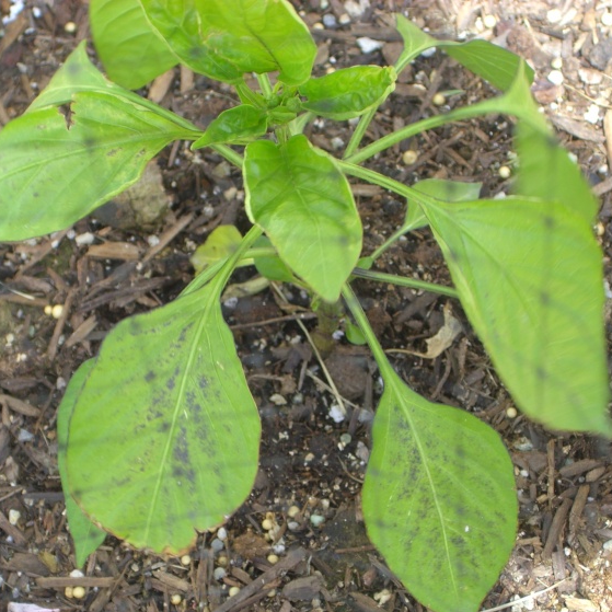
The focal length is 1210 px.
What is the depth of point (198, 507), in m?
0.465
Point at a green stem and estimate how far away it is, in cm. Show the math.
Position in the image: (418, 129)
Endpoints: (344, 158), (493, 102)
Span in the image = √((493 - 344)² + (158 - 102)²) = 159 px
Physical span ≈ 6.4 cm
Depth = focal length · physical span / span in the image = 1210 · 6.4 / 159 = 48.7 cm
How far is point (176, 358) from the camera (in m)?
0.479
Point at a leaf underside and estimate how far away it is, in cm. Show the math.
Position in the image: (165, 427)
Endpoints: (143, 545), (189, 293)
Span in the image = √((189 - 143)² + (545 - 293)²) = 256 px
Physical span ≈ 9.9 cm
Depth = focal length · physical span / span in the image = 1210 · 9.9 / 256 = 46.8 cm
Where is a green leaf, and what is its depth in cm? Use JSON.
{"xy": [50, 170], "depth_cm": 46.1}
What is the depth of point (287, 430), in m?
0.589
